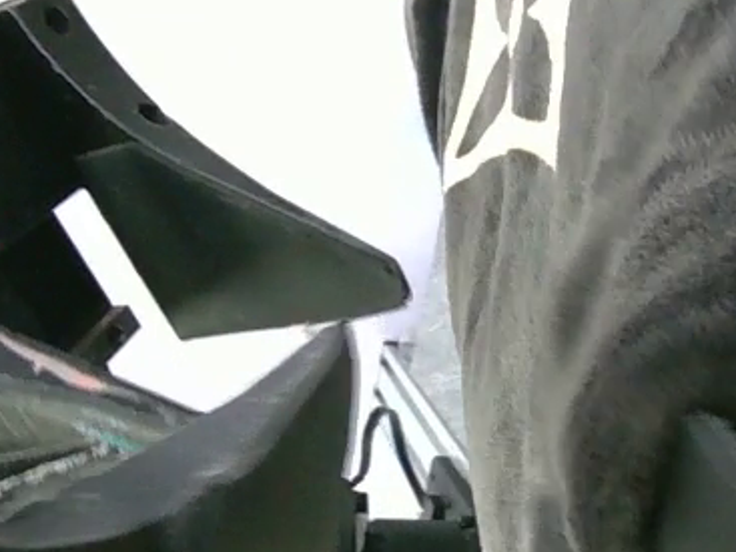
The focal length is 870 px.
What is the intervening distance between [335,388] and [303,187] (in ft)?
2.254

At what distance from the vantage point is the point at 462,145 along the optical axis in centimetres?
34.2

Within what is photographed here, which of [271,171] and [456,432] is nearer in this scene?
[456,432]

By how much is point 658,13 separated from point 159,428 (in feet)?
0.441

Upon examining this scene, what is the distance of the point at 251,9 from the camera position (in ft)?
2.406

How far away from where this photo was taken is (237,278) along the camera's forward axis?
237 millimetres

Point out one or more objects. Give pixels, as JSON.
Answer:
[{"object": "pillowcase", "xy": [694, 284]}]

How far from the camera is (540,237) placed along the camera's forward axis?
241 millimetres

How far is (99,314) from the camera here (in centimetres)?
25.6

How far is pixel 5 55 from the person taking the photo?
0.752 ft

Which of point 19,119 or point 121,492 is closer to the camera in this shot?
point 121,492

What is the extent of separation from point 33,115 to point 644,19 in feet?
0.511

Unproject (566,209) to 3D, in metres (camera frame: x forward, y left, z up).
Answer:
(0.222, -0.052, 0.017)

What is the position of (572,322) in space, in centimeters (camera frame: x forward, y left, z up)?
(19.2, -4.7, -1.0)

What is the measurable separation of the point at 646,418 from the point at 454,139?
0.860ft

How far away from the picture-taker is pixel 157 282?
0.247 m

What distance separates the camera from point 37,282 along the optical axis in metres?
0.239

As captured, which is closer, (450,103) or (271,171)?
(450,103)
